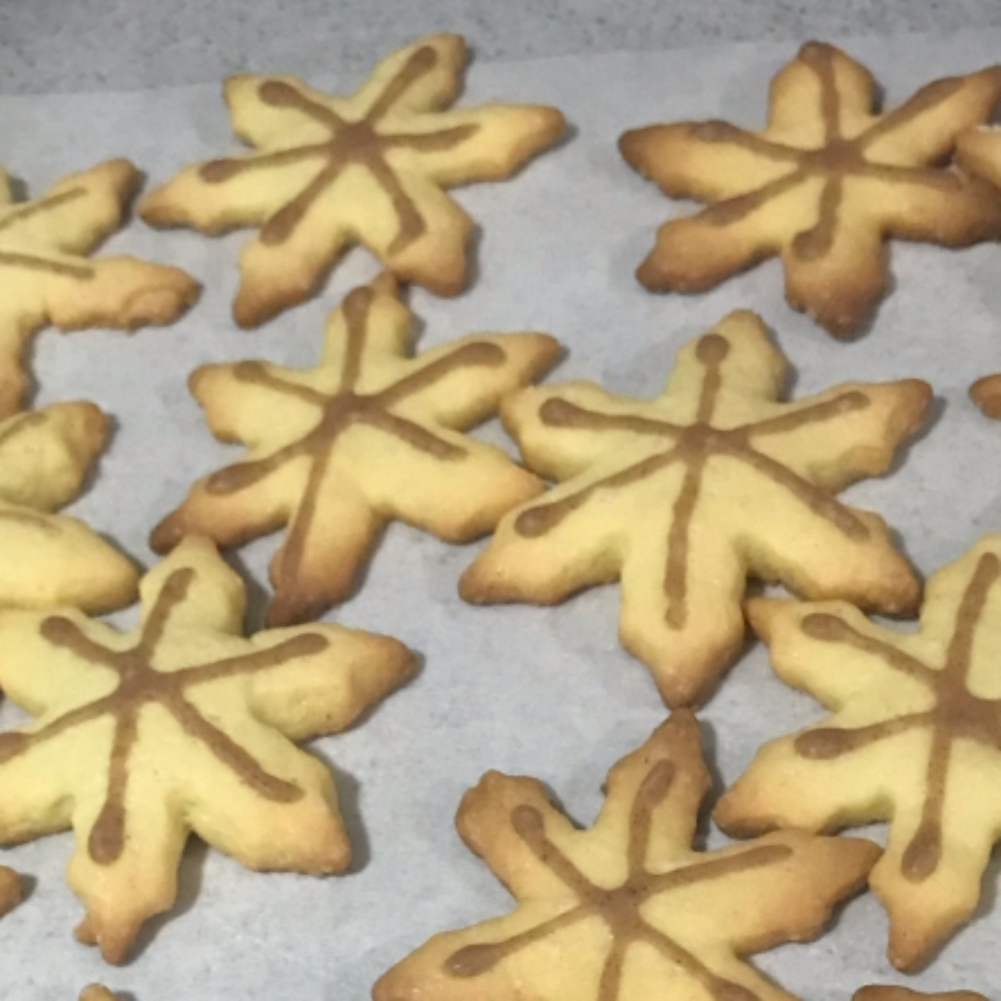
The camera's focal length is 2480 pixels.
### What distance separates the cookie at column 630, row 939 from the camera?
40.1 cm.

